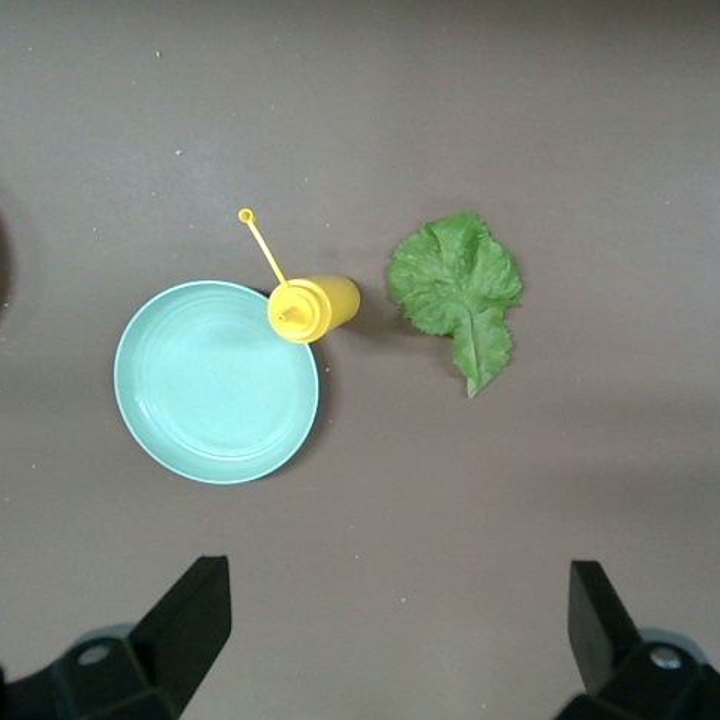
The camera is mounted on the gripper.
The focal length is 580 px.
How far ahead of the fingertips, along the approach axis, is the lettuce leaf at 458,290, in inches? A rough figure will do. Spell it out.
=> fifteen inches
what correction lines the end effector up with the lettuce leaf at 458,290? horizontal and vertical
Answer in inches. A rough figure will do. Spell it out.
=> right one inch, then up three inches
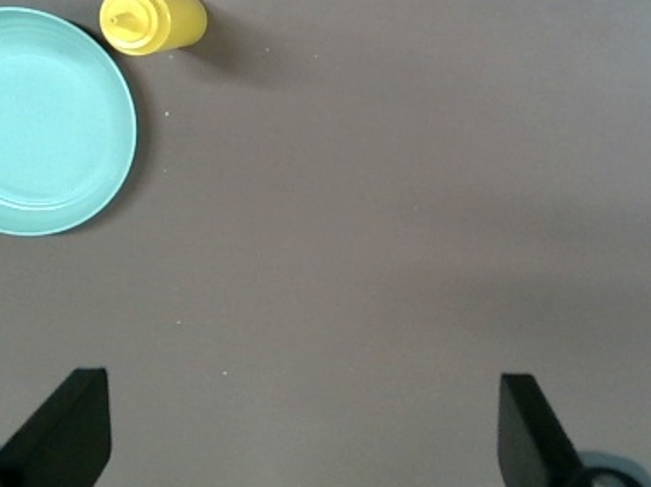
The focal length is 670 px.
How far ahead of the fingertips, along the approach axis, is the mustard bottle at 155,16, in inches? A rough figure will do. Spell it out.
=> eleven inches
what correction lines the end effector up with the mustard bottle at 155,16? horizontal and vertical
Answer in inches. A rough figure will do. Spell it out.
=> left five inches, then up four inches
